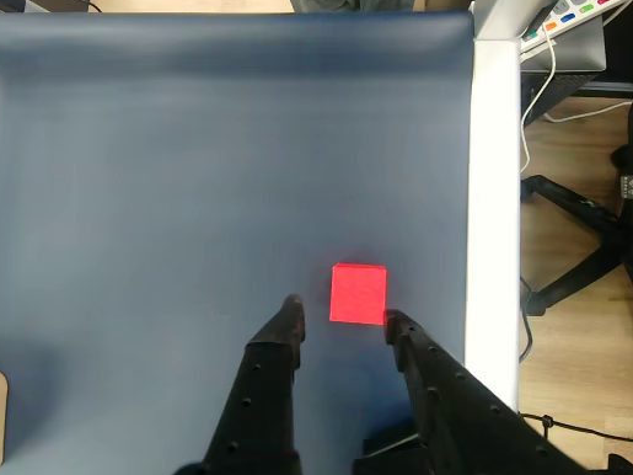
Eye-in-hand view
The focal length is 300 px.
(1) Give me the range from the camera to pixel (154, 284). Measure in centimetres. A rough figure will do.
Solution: Looks like 22 cm.
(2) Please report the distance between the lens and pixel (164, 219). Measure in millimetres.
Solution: Looks like 223 mm.
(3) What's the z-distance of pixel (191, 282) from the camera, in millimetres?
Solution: 220 mm from the camera.
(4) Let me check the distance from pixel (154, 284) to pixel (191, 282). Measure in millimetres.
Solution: I get 27 mm.
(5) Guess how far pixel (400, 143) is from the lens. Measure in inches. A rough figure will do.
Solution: Depth: 8 in.
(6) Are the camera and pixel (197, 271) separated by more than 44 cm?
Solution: No.
